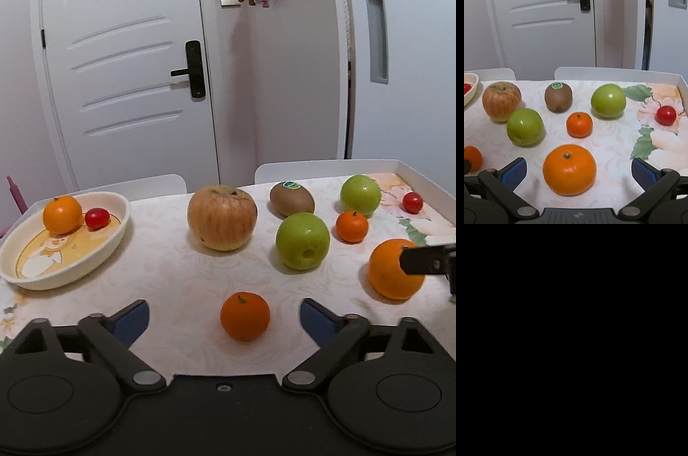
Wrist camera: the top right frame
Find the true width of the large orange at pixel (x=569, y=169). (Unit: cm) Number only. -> 5.8
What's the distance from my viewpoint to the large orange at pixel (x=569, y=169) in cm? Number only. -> 17.2
